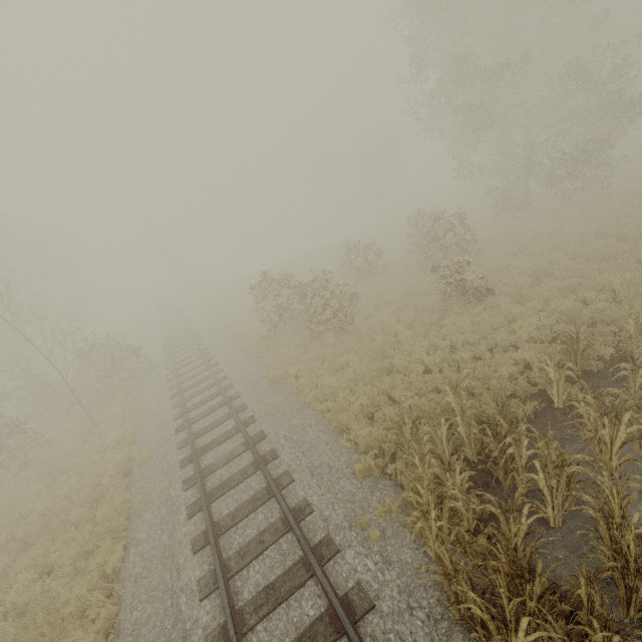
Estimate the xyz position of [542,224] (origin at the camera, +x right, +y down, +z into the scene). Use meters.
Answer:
(12.49, -5.47, 18.12)

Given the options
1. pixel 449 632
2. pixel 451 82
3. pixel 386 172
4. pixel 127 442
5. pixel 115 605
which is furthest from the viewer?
pixel 386 172

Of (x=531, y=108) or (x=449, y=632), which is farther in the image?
(x=531, y=108)

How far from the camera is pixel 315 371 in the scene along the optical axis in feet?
41.2

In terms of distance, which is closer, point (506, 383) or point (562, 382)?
point (562, 382)

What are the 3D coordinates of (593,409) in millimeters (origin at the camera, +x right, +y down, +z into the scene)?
(5343, 1741, 6297)

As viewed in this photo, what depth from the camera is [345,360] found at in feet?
40.3

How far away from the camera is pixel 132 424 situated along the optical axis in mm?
12938

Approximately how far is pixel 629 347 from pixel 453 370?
13.6 feet

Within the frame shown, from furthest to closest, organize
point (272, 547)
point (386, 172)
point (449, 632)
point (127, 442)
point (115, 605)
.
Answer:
point (386, 172)
point (127, 442)
point (115, 605)
point (272, 547)
point (449, 632)

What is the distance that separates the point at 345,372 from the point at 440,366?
10.9 ft

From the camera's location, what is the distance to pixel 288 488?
24.4 ft

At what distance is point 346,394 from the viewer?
32.9 ft

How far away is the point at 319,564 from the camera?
561 centimetres

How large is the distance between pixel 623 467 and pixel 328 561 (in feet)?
19.1

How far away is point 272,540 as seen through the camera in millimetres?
6340

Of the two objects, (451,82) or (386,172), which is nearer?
(451,82)

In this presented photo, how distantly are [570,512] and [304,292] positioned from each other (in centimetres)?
1358

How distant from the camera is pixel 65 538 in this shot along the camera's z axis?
8672 mm

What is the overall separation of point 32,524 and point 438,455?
1167 cm

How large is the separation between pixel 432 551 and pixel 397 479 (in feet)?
6.40
